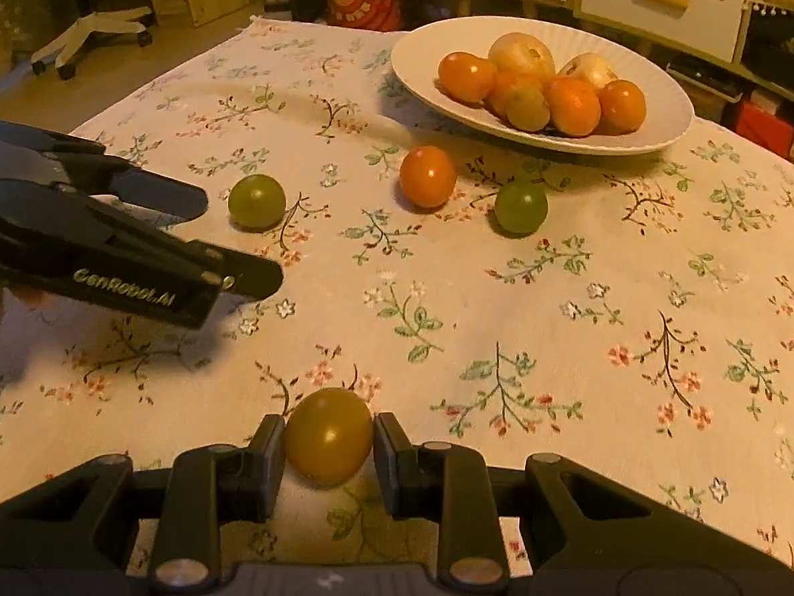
Question: Sweeping the orange fruit located at (572, 98) closer to the green fruit located at (255, 201): fingers go on which side of the orange fruit located at (572, 98), right or left, in the camera view?
Answer: right

Question: From the viewpoint of someone facing the lens, which side is the green fruit located at (255, 201) on when compared to the orange fruit located at (572, 98), right or left?
Answer: right

